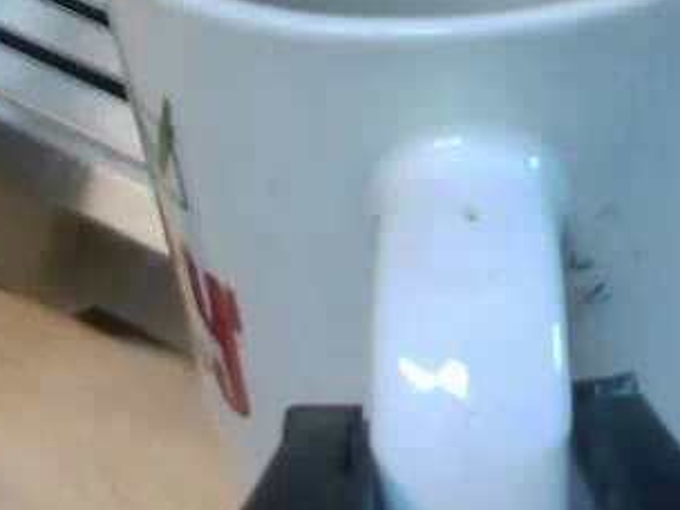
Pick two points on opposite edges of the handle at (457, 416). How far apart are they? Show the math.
Real size ≈ 1.5 cm
Opposite edges: (367, 416), (569, 416)
Apparent size = 569 - 367 = 202 px
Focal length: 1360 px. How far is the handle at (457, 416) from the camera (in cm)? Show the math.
Distance from the camera = focal length * real size / apparent size = 1360 * 1.5 / 202 = 10.1 cm
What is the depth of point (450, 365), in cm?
10.5
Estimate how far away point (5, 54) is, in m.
0.303
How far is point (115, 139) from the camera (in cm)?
28.7
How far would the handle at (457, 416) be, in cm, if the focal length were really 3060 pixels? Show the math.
Distance from the camera = focal length * real size / apparent size = 3060 * 1.5 / 202 = 22.7 cm
